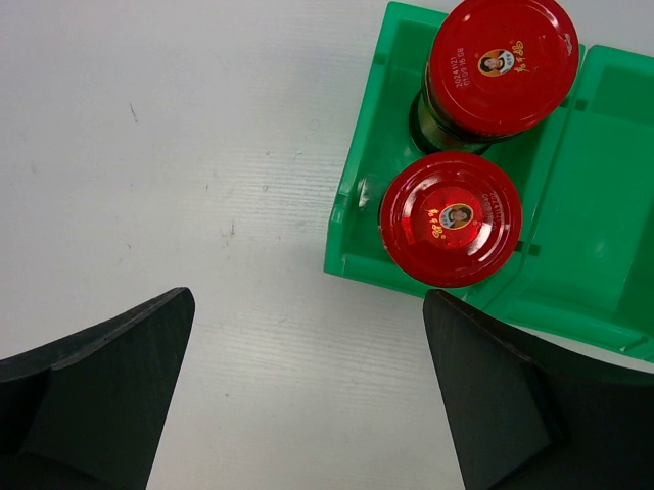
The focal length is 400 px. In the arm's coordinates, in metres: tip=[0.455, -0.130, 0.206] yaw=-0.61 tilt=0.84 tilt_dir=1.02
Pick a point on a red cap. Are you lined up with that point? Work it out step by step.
Red cap: pixel (451, 219)
Where the gripper would land if lowered straight down: (327, 265)
Offset right in the picture ≈ 0.064 m
Offset up in the picture ≈ 0.031 m
Picture right, in the arm's axes = (cos(yaw), sin(yaw)) = (cos(-0.61), sin(-0.61)) = (0.820, -0.573)
Picture up, in the arm's axes = (-sin(yaw), cos(yaw)) = (0.573, 0.820)
Move = offset right × picture right + offset up × picture up = 0.064 × (0.820, -0.573) + 0.031 × (0.573, 0.820) = (0.070, -0.011) m
New position = tip + move = (0.455, -0.130) + (0.070, -0.011) = (0.525, -0.141) m
Distance to move = √(0.070² + (-0.011)²) = 0.071 m
Lined up (within 0.02 m)? 0.071 ≥ 0.02, so no
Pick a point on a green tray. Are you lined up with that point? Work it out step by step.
Green tray: pixel (575, 280)
Where the gripper would land if lowered straight down: (327, 265)
Offset right in the picture ≈ 0.194 m
Offset up in the picture ≈ -0.012 m
Picture right, in the arm's axes = (cos(yaw), sin(yaw)) = (cos(-0.61), sin(-0.61)) = (0.820, -0.573)
Picture up, in the arm's axes = (-sin(yaw), cos(yaw)) = (0.573, 0.820)
Move = offset right × picture right + offset up × picture up = 0.194 × (0.820, -0.573) + (-0.012) × (0.573, 0.820) = (0.152, -0.121) m
New position = tip + move = (0.455, -0.130) + (0.152, -0.121) = (0.607, -0.251) m
Distance to move = √(0.152² + (-0.121)²) = 0.194 m
Lined up (within 0.02 m)? 0.194 ≥ 0.02, so no
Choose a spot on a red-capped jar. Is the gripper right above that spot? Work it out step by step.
Red-capped jar: pixel (503, 63)
Where the gripper would land if lowered straight down: (327, 265)
Offset right in the picture ≈ 0.084 m
Offset up in the picture ≈ 0.101 m
Picture right, in the arm's axes = (cos(yaw), sin(yaw)) = (cos(-0.61), sin(-0.61)) = (0.820, -0.573)
Picture up, in the arm's axes = (-sin(yaw), cos(yaw)) = (0.573, 0.820)
Move = offset right × picture right + offset up × picture up = 0.084 × (0.820, -0.573) + 0.101 × (0.573, 0.820) = (0.127, 0.035) m
New position = tip + move = (0.455, -0.130) + (0.127, 0.035) = (0.582, -0.095) m
Distance to move = √(0.127² + 0.035²) = 0.132 m
Lined up (within 0.02 m)? 0.132 ≥ 0.02, so no
